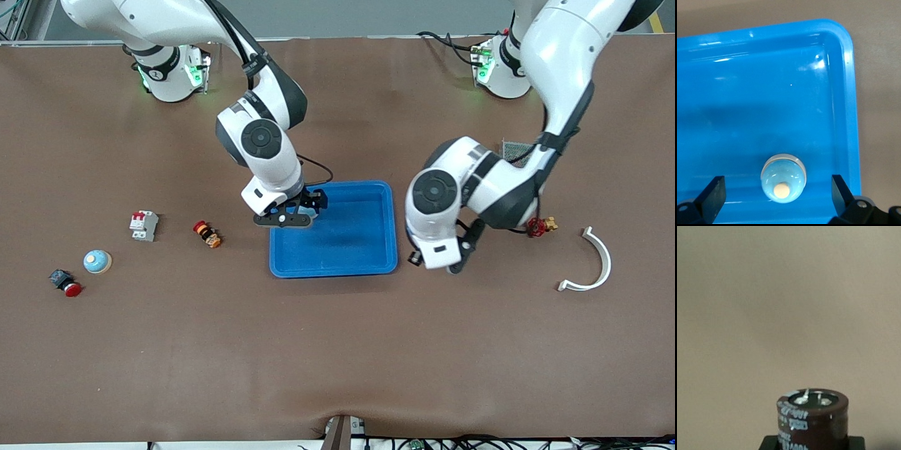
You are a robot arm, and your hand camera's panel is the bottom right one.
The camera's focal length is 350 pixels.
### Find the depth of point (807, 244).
It's 286 millimeters away.

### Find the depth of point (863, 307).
It's 275 millimeters away.

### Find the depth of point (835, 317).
It's 282 millimeters away.

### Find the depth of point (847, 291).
It's 278 millimeters away.

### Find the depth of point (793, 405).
It's 138 millimeters away.

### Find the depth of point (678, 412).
It's 326 millimeters away.

